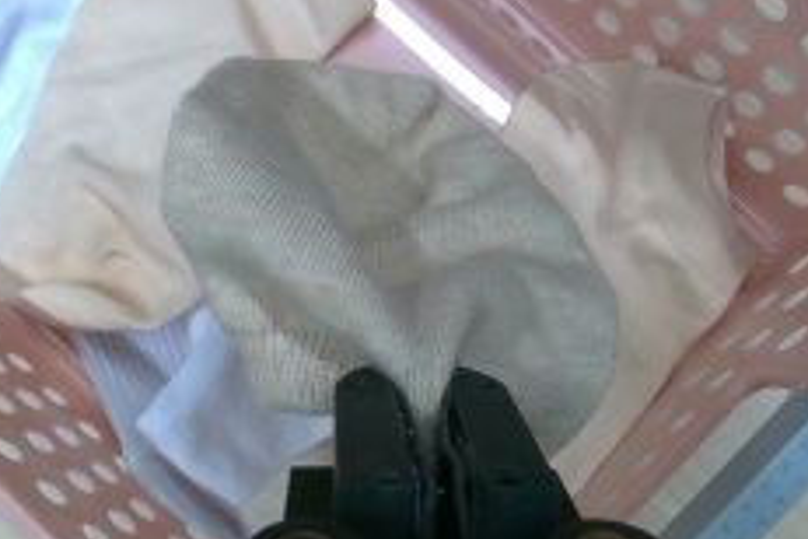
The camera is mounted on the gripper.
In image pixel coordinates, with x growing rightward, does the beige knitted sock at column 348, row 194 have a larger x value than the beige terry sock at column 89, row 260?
yes

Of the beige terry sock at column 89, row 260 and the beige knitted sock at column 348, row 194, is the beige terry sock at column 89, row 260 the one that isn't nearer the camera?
yes

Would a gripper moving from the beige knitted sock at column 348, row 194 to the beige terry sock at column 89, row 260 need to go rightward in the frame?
no

